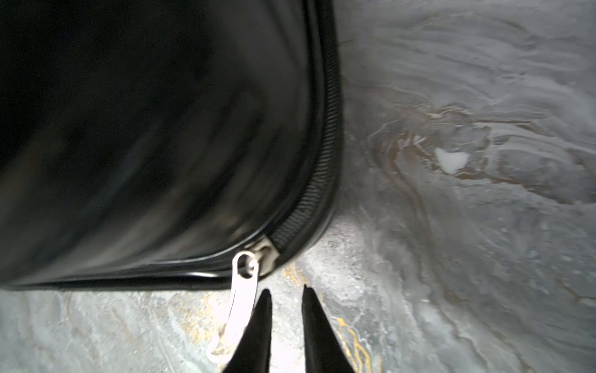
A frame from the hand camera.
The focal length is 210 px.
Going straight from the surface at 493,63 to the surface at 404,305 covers 18.7 cm.
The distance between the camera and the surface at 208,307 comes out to 19.8 cm.
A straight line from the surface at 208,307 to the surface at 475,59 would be 30.8 cm long.
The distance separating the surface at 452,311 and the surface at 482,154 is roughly 10.6 cm.
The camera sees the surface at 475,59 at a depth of 17.0 cm.
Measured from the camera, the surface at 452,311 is 13.9 cm away.
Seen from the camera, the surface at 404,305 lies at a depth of 14.9 cm.
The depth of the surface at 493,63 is 16.5 cm.
